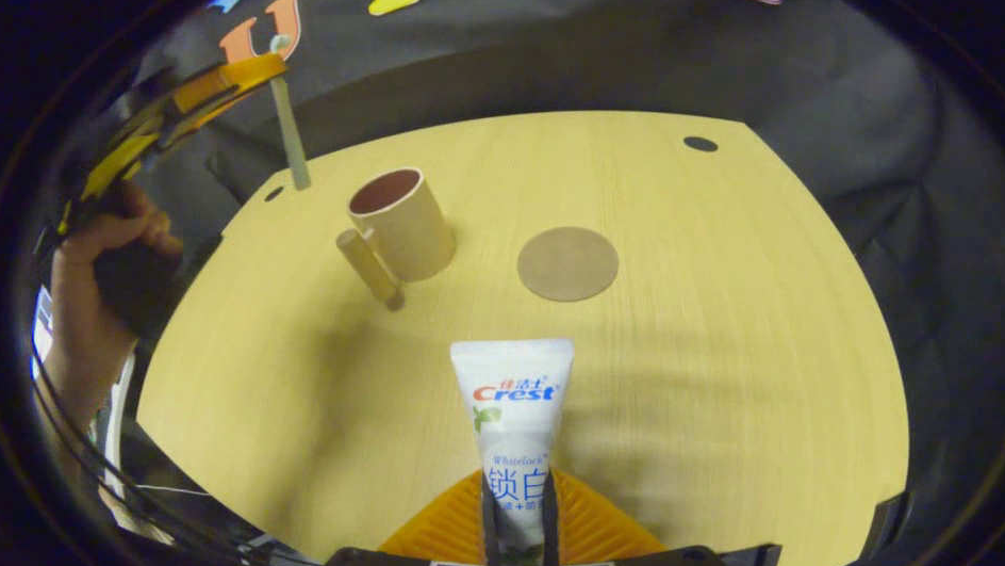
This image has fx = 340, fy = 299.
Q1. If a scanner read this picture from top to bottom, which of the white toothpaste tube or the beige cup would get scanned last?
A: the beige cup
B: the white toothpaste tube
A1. B

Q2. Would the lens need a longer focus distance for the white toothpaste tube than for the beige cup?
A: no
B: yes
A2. A

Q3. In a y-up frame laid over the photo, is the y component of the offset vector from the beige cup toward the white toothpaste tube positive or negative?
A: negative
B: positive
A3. A

